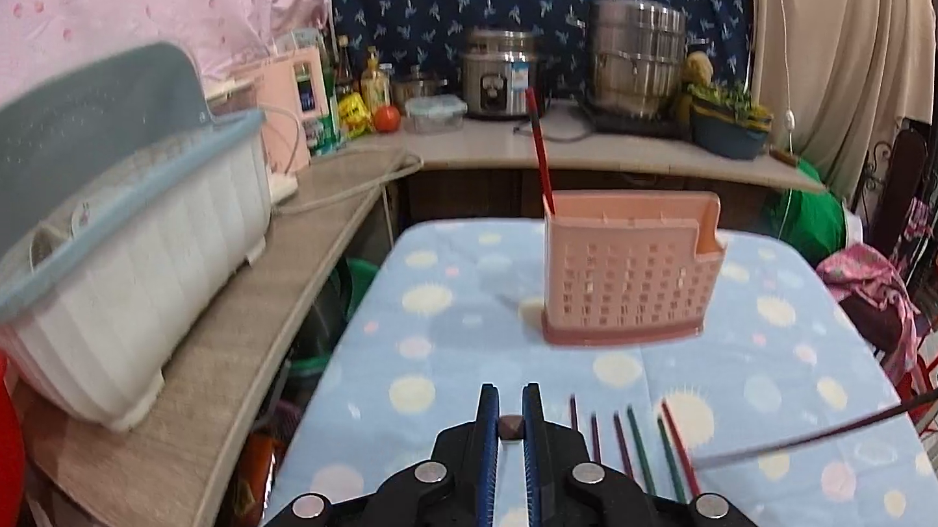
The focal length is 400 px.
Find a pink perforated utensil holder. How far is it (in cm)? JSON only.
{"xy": [629, 285], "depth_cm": 37.5}
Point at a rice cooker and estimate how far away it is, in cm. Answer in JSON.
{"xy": [499, 74], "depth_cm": 94.3}
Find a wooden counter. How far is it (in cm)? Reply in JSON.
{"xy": [262, 363], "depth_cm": 30.6}
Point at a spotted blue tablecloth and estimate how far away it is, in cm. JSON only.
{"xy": [801, 389], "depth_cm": 34.1}
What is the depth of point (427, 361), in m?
0.40
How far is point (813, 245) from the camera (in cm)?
95.5
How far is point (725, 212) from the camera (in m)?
0.98
